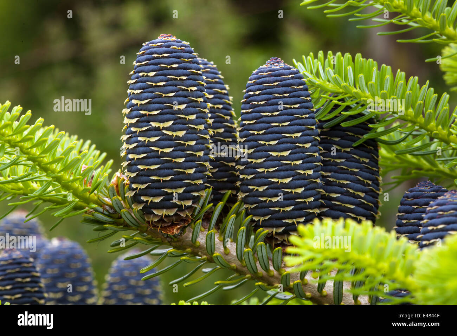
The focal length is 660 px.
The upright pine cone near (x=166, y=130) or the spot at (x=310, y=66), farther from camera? The spot at (x=310, y=66), by depth.
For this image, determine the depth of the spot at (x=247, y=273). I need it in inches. Approximately 9.1 inches.
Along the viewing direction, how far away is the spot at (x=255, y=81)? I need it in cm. Looks like 23.4 centimetres.
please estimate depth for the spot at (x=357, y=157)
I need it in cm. That's 23.6 centimetres.
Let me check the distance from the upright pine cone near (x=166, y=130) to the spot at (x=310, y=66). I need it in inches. Best guess: 2.9 inches.
